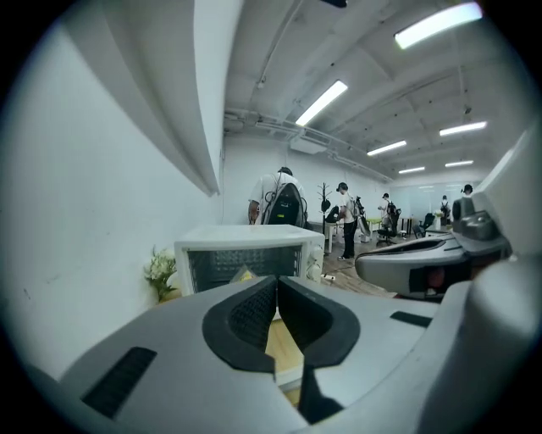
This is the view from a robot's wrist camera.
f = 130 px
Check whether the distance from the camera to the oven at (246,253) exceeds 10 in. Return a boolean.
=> True
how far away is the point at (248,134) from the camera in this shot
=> 3055 mm or so.
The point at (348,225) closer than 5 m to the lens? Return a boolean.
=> True
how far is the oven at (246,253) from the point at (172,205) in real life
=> roughly 474 mm
